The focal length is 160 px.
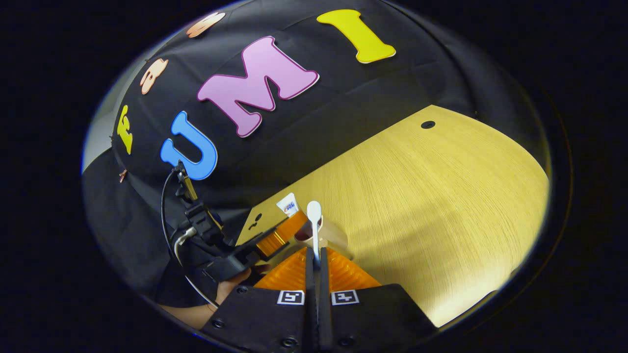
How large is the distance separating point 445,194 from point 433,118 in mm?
345

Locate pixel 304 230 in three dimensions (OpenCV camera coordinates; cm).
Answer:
(-1.8, 11.0, 29.6)

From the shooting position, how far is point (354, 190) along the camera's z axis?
0.422 meters

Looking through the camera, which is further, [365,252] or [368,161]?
[368,161]

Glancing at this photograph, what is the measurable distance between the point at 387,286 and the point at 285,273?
0.229 ft

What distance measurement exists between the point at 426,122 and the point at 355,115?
0.832ft

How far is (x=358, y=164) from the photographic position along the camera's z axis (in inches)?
19.74

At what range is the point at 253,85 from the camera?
1.273ft

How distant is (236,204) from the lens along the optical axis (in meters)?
0.764

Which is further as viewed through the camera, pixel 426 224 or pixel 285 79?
pixel 285 79

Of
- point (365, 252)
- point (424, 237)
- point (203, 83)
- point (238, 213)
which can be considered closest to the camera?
point (424, 237)

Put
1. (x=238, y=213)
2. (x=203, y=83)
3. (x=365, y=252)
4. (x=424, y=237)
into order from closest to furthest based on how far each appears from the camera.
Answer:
(x=424, y=237), (x=365, y=252), (x=203, y=83), (x=238, y=213)

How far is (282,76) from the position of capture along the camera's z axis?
0.379m

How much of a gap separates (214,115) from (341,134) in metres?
0.476

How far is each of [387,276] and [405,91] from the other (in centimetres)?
61.6

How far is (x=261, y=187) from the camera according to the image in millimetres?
707

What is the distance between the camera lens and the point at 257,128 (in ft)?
1.657

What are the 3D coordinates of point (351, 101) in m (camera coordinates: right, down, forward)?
(0.125, -0.299, 0.457)

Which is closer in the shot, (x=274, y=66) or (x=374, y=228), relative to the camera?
(x=374, y=228)

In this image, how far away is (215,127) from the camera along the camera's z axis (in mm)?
475

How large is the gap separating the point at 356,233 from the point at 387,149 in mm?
308

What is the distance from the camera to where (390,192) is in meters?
0.334

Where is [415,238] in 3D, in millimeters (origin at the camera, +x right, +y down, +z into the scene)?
(179, 116, 220)
